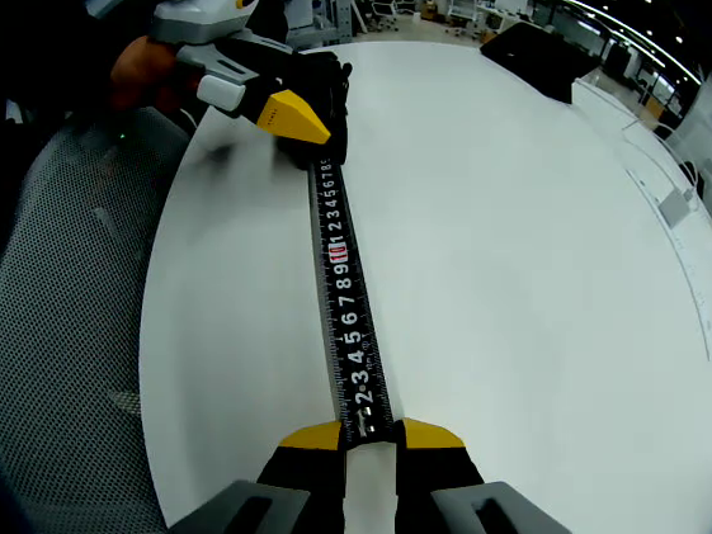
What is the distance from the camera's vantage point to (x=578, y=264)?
5.88 inches

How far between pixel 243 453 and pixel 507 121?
0.37 m

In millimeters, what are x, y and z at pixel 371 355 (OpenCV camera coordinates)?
(7, 39, 114)

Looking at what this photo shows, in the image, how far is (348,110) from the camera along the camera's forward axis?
0.851ft

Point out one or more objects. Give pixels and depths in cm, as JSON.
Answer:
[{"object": "blade", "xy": [340, 296], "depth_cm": 13.1}]

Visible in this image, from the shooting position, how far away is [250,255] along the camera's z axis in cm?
17.0

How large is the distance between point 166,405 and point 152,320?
6.2cm

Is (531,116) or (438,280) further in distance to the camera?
(531,116)

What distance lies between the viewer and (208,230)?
0.19m

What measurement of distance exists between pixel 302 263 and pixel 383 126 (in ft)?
0.54

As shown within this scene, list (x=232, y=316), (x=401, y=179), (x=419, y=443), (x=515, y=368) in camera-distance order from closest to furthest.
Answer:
(x=419, y=443) → (x=515, y=368) → (x=232, y=316) → (x=401, y=179)

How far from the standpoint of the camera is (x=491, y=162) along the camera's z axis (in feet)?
0.64

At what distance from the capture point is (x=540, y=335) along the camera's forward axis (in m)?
0.13

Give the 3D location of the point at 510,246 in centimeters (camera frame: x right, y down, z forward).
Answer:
(10.2, -1.5, 15.8)

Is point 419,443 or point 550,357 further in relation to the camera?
point 550,357

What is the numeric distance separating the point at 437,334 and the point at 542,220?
127 millimetres

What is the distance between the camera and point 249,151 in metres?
0.24

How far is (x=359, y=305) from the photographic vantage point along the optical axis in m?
0.13
